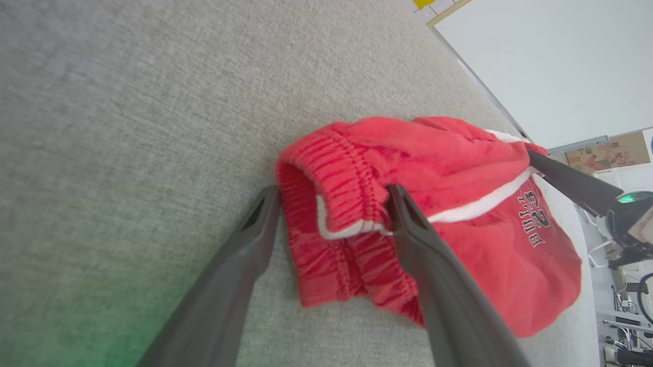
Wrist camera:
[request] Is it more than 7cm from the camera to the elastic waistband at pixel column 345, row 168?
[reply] yep
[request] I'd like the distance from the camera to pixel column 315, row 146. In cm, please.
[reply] Pixel column 315, row 146 sits about 9.3cm away.
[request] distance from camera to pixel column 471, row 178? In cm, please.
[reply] Pixel column 471, row 178 sits about 15.4cm away.
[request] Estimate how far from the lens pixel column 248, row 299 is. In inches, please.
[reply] It's about 2.9in away.
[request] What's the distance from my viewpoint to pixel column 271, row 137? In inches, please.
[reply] Roughly 4.1in.
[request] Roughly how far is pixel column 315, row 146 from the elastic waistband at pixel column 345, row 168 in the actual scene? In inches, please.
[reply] Best guess: 0.5in.
